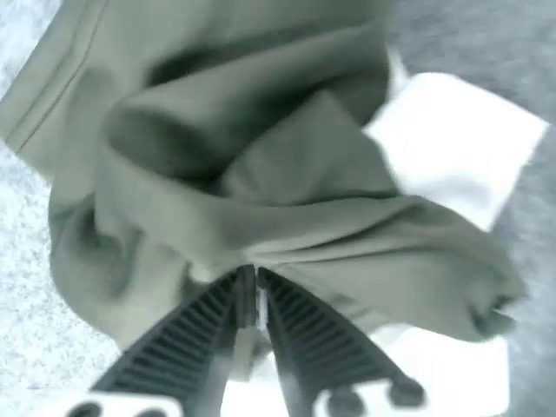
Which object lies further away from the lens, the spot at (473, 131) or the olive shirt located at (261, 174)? spot at (473, 131)
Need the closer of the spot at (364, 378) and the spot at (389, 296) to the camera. spot at (364, 378)
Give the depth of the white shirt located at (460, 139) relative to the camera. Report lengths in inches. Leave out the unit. 6.5
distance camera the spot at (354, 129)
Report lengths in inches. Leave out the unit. 5.9
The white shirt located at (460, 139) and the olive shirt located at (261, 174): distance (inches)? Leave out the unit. 3.5
